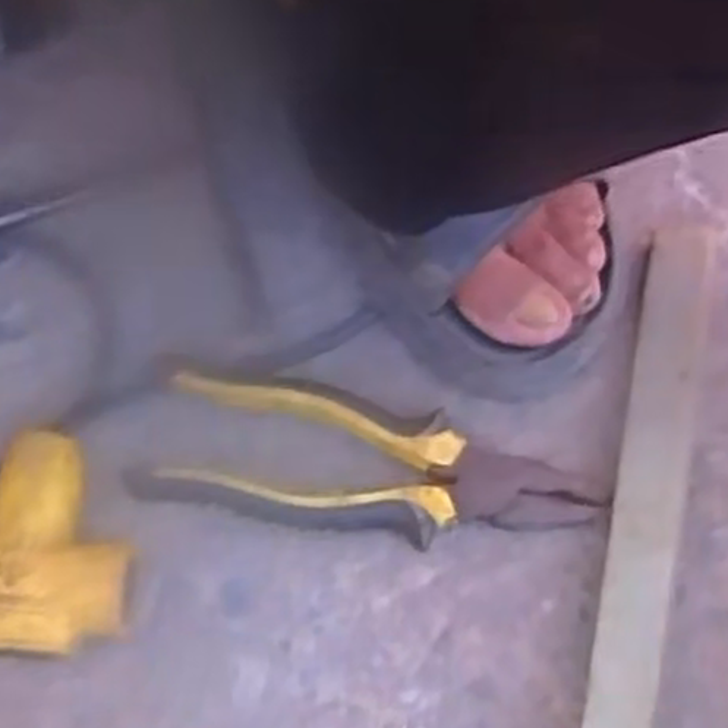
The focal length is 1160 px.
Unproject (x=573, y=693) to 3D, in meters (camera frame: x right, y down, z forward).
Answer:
(0.087, 0.137, 0.476)

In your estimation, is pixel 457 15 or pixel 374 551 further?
pixel 374 551

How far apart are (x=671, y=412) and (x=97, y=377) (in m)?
0.245

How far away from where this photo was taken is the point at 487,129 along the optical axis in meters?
0.403

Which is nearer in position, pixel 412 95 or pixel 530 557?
pixel 412 95

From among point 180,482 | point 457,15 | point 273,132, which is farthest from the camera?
point 273,132

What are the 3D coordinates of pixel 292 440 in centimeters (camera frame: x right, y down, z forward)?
(-3.1, 3.3, 50.0)

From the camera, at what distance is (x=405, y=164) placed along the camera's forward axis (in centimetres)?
44.0

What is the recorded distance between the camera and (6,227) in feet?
1.735

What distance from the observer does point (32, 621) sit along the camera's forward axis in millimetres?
433

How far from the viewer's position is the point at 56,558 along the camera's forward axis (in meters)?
0.441

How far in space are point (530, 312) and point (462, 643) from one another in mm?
141

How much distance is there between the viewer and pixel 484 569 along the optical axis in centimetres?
49.1

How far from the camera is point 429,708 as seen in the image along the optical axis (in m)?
0.468

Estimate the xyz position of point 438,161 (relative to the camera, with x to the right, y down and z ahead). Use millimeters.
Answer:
(27, -72, 426)

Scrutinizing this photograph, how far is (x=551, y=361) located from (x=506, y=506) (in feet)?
0.215

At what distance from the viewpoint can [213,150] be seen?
0.549 m

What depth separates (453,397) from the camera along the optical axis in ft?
1.687

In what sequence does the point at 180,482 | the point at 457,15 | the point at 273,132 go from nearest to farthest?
the point at 457,15 < the point at 180,482 < the point at 273,132

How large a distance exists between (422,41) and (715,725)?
29.6 cm

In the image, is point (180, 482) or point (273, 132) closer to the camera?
point (180, 482)

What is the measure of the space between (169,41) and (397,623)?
0.291 metres

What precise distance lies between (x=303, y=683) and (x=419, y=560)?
0.071 m
